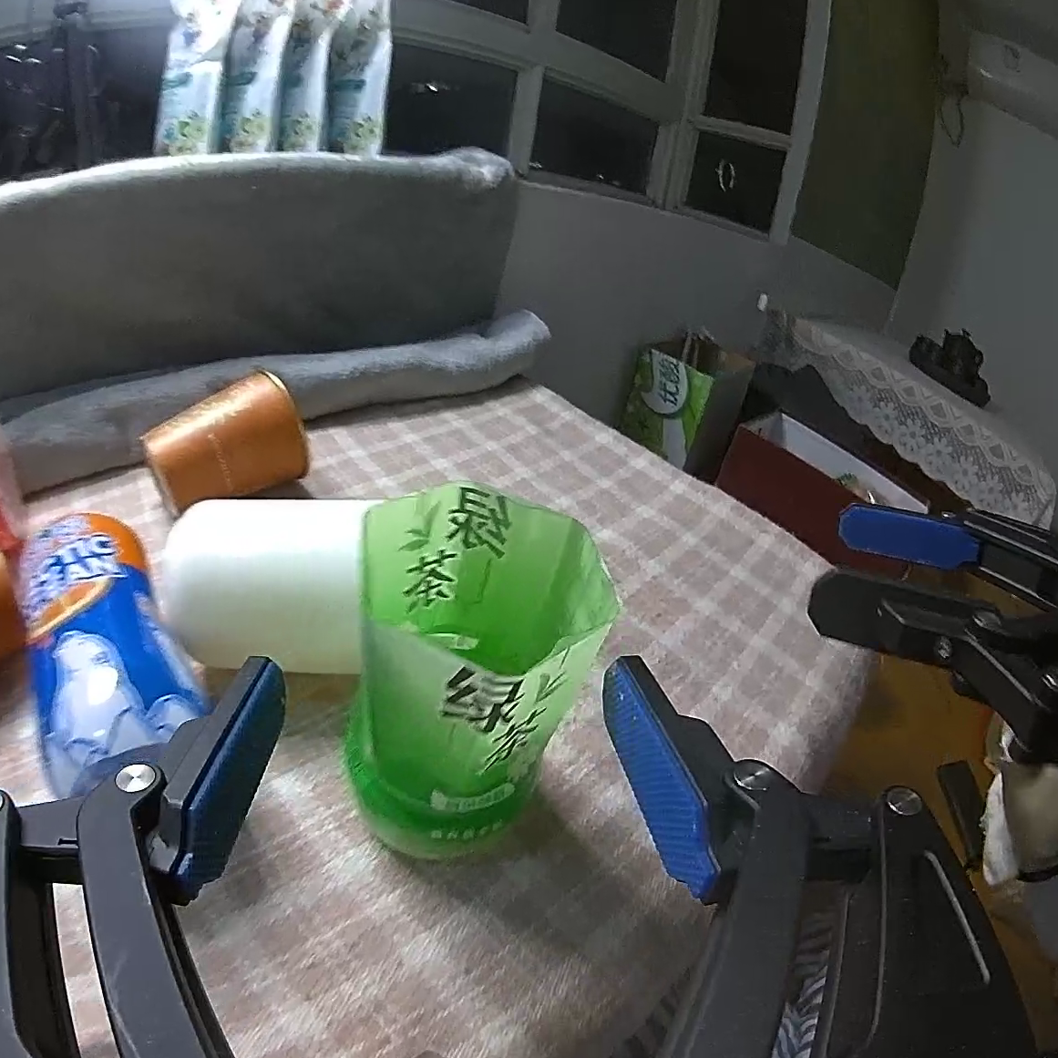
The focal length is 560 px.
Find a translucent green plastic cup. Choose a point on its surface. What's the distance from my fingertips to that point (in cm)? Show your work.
Where the fingertips would meet: at (445, 667), depth ≈ 13.1 cm
Translucent green plastic cup: at (488, 601), depth ≈ 15.9 cm
Ahead = object depth - fingertip depth = 15.9 - 13.1 = 2.8 cm
Right of the fingertips ≈ 1.2 cm
Down from the fingertips ≈ -1.2 cm
Total distance = √(ahead² + right² + down²) = √(2.8² + 1.2² + (-1.2)²) = 3.3 cm
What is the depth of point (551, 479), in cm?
38.0
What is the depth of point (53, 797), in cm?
15.6
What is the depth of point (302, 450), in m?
0.306
